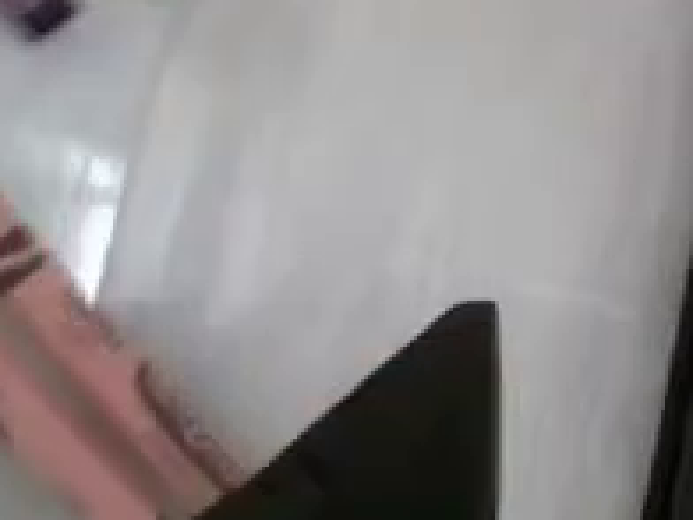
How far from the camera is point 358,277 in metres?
0.207

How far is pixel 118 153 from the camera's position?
0.645ft

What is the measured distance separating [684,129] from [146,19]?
0.357 feet

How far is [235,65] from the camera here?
20.5 centimetres

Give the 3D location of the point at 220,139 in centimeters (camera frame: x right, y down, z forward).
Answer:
(-2.0, -2.1, 20.3)

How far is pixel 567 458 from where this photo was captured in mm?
213

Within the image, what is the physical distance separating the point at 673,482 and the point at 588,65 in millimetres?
84

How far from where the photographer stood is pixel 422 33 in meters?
0.218

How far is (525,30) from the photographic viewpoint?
22.4 centimetres

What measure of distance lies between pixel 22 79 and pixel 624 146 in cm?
11.2

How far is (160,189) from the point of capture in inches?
7.80

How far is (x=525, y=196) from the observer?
0.718 feet

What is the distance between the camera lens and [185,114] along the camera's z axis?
20.1 cm

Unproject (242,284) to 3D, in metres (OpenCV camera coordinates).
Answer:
(-0.016, 0.004, 0.200)

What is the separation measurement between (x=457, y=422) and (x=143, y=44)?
136 millimetres

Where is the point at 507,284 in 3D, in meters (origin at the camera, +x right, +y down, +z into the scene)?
(0.031, 0.005, 0.215)

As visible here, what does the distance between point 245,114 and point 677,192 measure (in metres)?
0.089

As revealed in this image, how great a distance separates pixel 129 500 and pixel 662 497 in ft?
0.314
